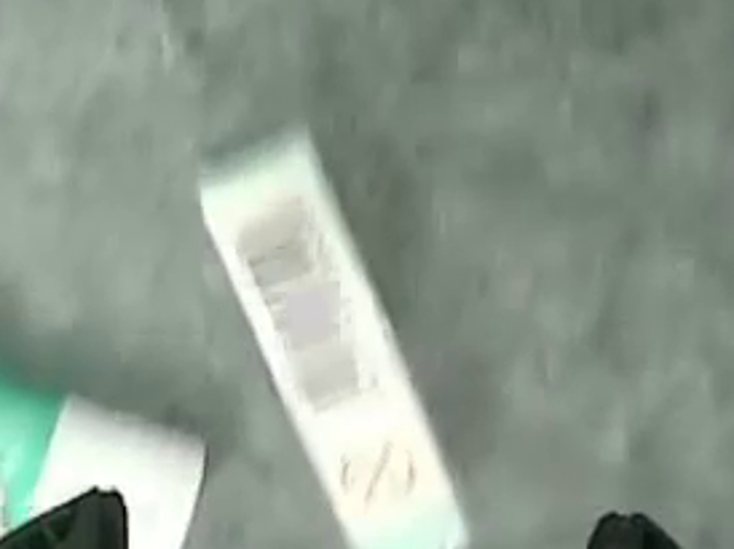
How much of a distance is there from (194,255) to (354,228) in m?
0.02

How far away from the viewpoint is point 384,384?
0.16 metres

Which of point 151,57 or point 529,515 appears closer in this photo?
point 151,57

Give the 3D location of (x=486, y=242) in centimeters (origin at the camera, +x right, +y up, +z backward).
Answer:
(1.7, 0.4, -17.2)

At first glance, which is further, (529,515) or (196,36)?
(529,515)

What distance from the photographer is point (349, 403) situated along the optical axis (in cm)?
16.3

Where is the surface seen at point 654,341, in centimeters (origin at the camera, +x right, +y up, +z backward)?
(4.1, -1.0, -17.9)

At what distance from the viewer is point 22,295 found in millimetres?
167

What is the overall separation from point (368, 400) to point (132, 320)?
1.41 inches

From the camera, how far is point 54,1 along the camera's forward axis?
15.8 cm

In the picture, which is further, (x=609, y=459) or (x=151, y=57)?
(x=609, y=459)

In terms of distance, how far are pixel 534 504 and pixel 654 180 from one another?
0.05m

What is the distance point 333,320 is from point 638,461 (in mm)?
54

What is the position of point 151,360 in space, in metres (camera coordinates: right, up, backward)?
(-0.031, -0.012, -0.171)

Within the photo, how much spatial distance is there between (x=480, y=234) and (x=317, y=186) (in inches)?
1.05

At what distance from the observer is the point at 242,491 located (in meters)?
0.18

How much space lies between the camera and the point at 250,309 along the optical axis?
0.16m

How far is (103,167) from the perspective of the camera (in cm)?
16.4

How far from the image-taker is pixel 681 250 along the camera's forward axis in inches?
6.93

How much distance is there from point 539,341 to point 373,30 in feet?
0.16

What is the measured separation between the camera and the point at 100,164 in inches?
6.46
